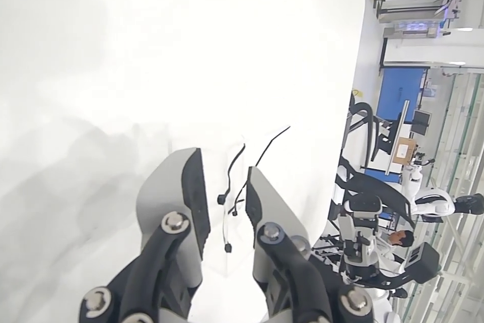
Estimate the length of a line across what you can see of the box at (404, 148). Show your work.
True span ≈ 25.8 cm
Edges: (400, 164), (408, 138)
Span in pixels = √((408 − 400)² + (164 − 138)²) = 27 px
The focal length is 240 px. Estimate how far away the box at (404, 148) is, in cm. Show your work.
Distance from the camera = focal length × true span ÷ span in pixels = 240 × 25.8 ÷ 27 = 229.3 cm
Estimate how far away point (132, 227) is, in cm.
14.3
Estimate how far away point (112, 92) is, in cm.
11.5
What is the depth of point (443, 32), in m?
4.320
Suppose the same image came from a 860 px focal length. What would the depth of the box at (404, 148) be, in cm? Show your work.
Distance from the camera = focal length × true span ÷ span in pixels = 860 × 25.8 ÷ 27 = 821.8 cm
